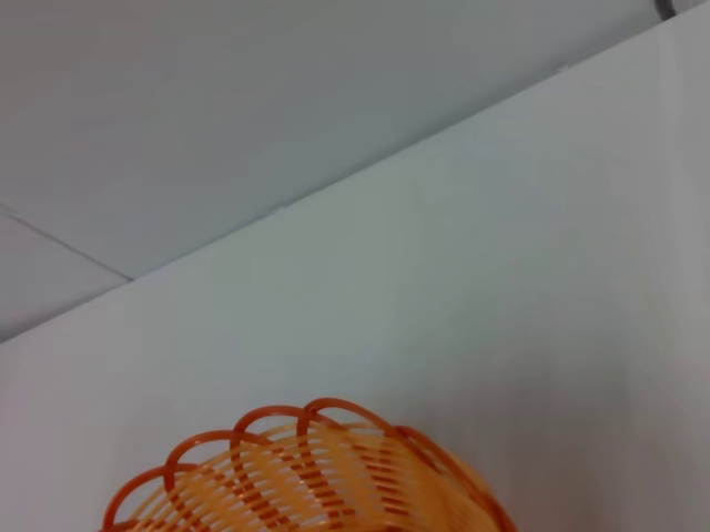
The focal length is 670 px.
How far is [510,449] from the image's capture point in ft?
0.802

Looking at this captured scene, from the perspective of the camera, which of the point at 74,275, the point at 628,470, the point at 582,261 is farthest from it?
the point at 74,275

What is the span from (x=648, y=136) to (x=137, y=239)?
0.351 metres

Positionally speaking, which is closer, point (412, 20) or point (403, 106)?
point (412, 20)

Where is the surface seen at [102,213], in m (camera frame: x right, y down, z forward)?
(-0.176, -0.037, 0.459)

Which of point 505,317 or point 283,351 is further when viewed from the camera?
point 283,351

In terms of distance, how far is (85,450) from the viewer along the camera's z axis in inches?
17.56

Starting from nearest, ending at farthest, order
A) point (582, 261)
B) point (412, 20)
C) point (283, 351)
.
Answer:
point (582, 261) < point (412, 20) < point (283, 351)

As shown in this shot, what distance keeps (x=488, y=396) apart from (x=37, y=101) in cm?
28.9

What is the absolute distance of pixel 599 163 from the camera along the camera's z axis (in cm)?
28.1

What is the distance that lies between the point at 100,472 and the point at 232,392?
0.118 meters

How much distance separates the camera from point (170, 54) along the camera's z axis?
1.106 ft

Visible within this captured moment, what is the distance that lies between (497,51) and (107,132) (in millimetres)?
223

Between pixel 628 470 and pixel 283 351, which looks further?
pixel 283 351

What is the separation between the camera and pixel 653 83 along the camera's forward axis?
11.11 inches

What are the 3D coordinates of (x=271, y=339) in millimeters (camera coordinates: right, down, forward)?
(-51, 40, 372)

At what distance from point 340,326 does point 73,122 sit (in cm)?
19.4

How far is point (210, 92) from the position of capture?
35.8 cm

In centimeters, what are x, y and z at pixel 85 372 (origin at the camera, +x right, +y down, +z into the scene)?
(-20.5, 7.8, 50.3)

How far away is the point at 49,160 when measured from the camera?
41.3 centimetres

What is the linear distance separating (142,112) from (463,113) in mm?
176

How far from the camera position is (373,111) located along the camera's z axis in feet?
1.191

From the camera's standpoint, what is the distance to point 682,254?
9.37 inches
